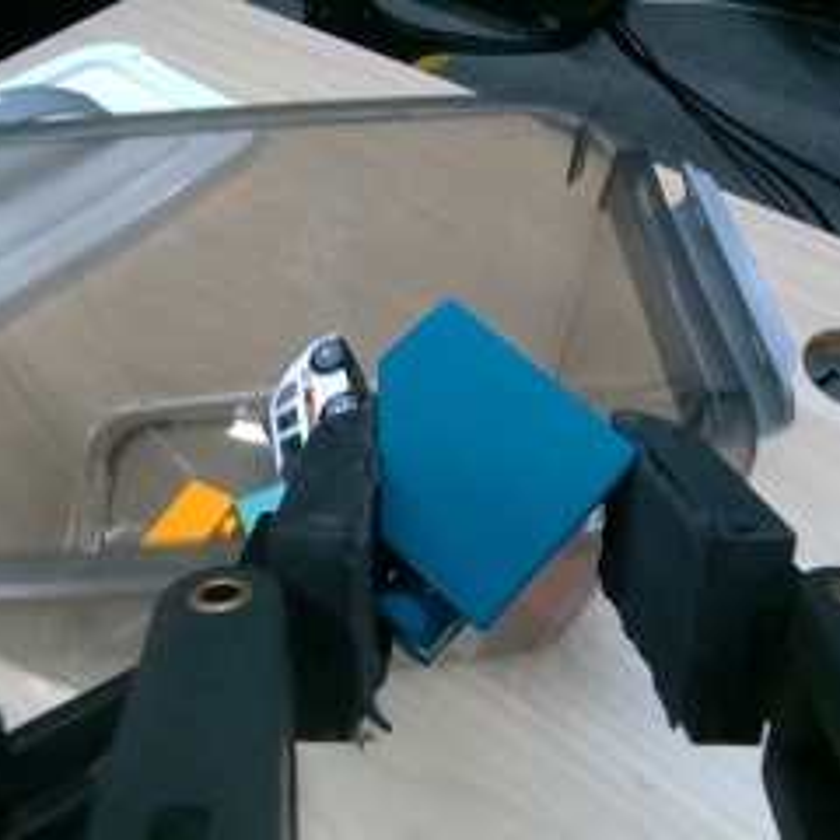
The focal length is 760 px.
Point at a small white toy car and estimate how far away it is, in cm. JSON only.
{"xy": [323, 386], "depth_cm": 28.5}
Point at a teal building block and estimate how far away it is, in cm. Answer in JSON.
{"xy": [502, 456], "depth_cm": 9.1}
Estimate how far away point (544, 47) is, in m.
1.71
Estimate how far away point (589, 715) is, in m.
0.26
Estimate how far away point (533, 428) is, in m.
0.09
